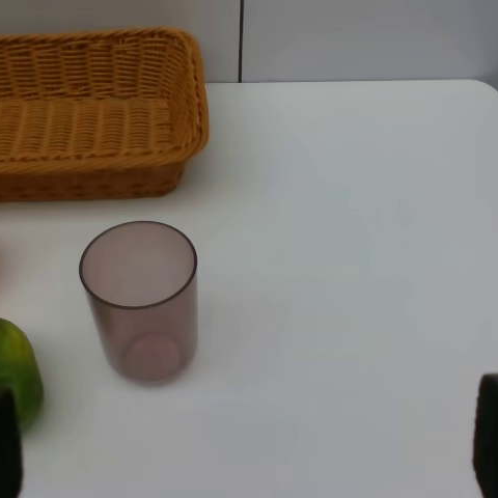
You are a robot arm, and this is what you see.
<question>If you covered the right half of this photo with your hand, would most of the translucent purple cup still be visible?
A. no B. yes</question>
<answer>B</answer>
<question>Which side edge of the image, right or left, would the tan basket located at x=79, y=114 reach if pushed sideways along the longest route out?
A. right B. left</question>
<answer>A</answer>
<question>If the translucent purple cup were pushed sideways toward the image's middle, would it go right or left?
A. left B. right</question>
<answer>B</answer>
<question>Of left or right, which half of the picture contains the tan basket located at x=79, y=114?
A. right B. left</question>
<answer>B</answer>
